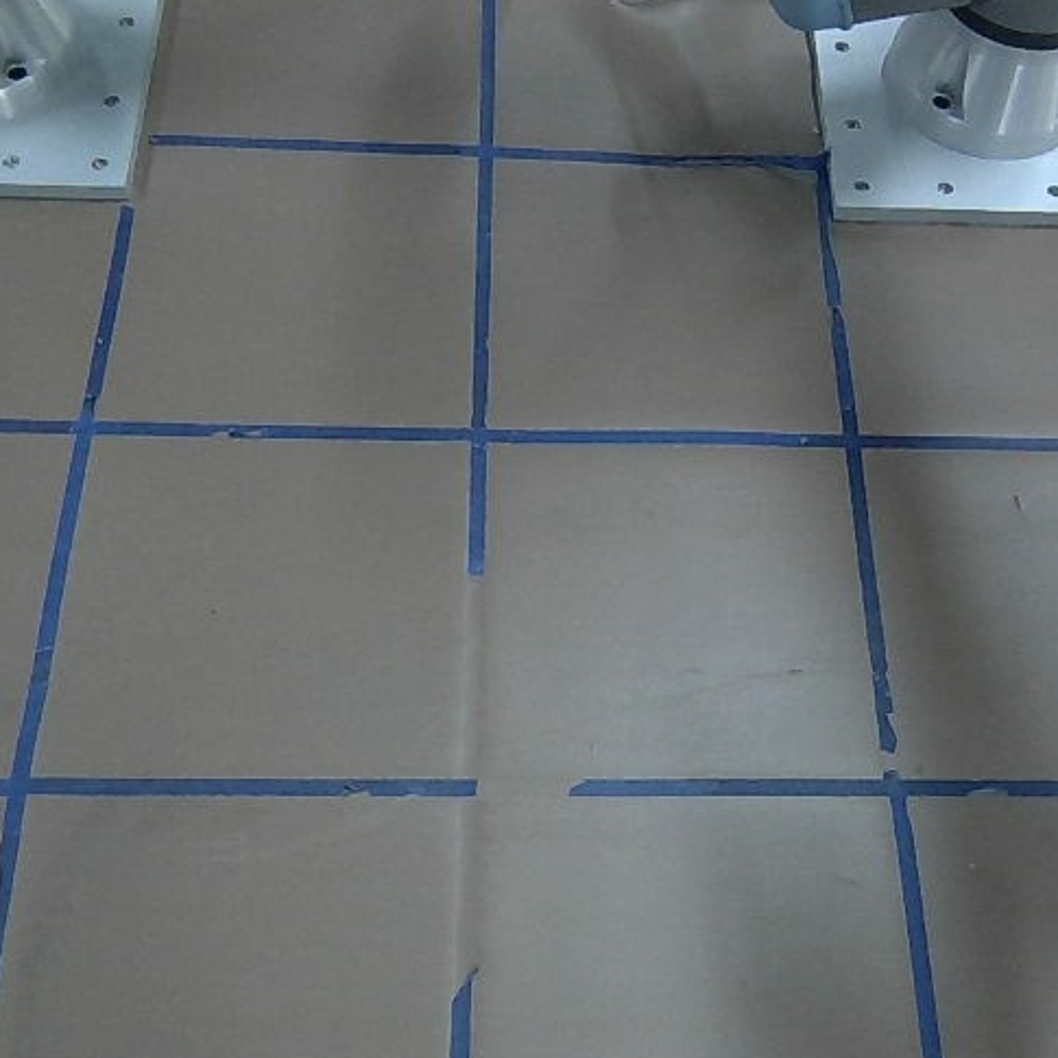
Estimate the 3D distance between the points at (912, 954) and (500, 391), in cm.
43.1
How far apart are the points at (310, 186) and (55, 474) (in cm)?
27.6
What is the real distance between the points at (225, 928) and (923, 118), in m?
0.735
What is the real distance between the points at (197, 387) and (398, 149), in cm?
24.0
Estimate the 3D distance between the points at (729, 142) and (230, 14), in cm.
39.3
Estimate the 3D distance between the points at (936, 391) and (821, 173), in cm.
19.8
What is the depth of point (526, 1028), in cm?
78.8
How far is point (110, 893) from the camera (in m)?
0.812
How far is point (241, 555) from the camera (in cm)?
91.7
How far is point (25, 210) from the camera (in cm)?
103.9
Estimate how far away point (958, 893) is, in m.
0.833
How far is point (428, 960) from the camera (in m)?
0.803
